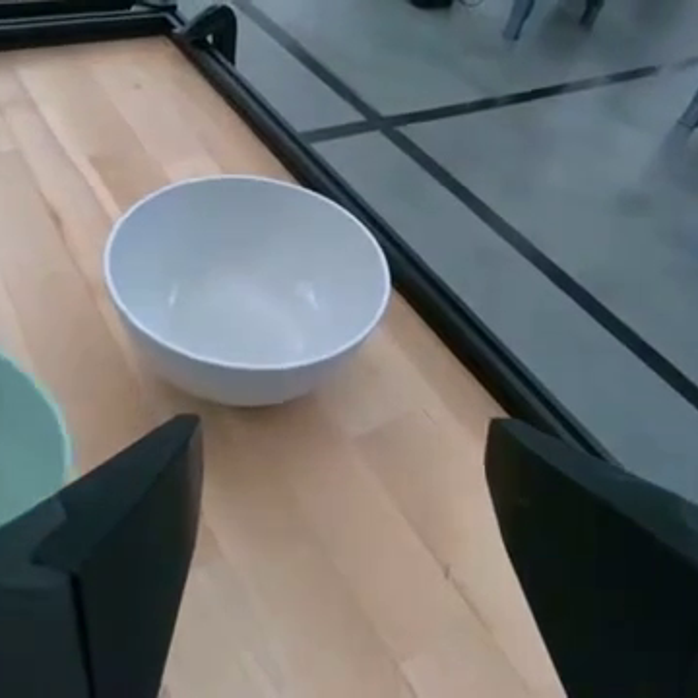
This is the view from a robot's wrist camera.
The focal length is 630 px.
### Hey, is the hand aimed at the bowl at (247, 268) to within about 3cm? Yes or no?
No.

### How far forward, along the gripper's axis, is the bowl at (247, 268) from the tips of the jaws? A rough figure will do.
Approx. 30cm.

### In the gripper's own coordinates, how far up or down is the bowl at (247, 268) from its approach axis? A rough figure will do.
Down by 4cm.

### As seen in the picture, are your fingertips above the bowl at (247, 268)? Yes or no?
No.

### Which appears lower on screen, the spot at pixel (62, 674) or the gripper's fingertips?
The spot at pixel (62, 674).

